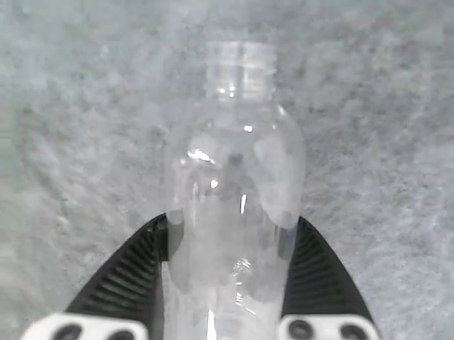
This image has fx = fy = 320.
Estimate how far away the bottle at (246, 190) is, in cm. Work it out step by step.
Real size ≈ 5.6 cm
Edges: (167, 190), (301, 190)
Apparent size = 301 - 167 = 134 px
Distance = focal length * real size / apparent size = 320 * 5.6 / 134 = 13.4 cm
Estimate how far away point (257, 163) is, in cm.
12.4
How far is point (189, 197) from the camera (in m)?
0.13
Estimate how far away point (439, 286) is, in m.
0.16
